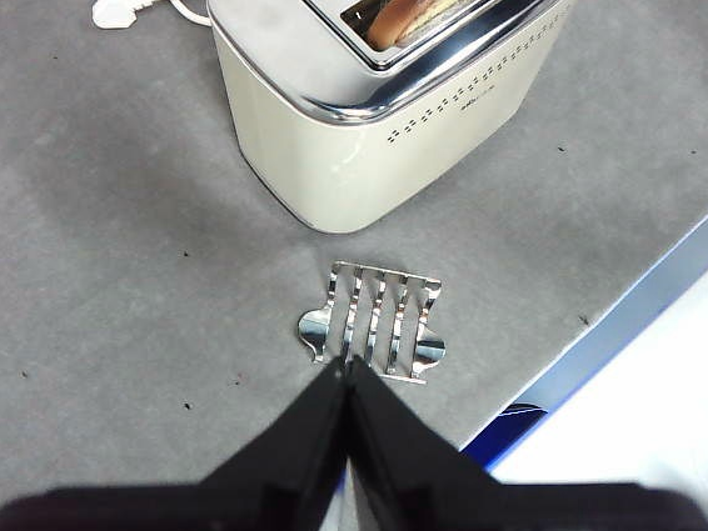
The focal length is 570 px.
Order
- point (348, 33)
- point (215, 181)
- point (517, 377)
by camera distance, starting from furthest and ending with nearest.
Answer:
point (215, 181), point (517, 377), point (348, 33)

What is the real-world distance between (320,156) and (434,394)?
206 millimetres

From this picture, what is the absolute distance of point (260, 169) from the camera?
0.464 meters

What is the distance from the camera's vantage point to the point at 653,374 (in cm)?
45.7

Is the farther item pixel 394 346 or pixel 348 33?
pixel 394 346

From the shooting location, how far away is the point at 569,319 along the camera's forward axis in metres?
0.470

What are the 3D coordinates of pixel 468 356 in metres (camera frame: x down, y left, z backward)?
(0.073, -0.091, -0.453)

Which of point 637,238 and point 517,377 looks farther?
point 637,238

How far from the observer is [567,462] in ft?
1.406

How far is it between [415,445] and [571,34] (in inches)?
23.45

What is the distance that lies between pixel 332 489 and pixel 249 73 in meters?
0.285

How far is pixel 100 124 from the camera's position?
50.6cm

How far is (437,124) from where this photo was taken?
15.01 inches

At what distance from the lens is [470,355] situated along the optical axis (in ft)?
1.489

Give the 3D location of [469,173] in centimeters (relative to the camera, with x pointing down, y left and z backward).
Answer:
(-8.4, -10.4, -51.4)

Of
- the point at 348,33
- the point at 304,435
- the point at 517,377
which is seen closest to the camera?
the point at 304,435

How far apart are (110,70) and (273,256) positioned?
0.242m

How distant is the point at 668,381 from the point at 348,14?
1.208ft

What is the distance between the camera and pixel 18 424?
1.354ft

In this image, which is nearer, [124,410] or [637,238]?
[124,410]

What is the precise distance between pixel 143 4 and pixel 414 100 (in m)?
0.351

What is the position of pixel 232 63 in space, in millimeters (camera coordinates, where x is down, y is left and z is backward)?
(-128, 77, -357)

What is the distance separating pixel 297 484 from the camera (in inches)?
3.07
